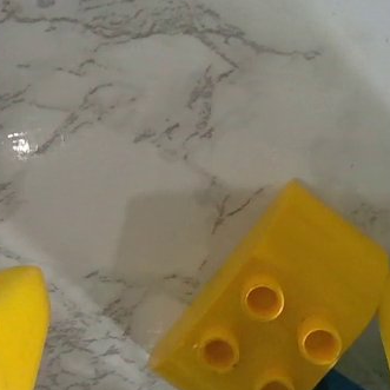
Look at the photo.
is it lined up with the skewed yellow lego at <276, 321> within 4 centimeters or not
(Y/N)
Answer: Y
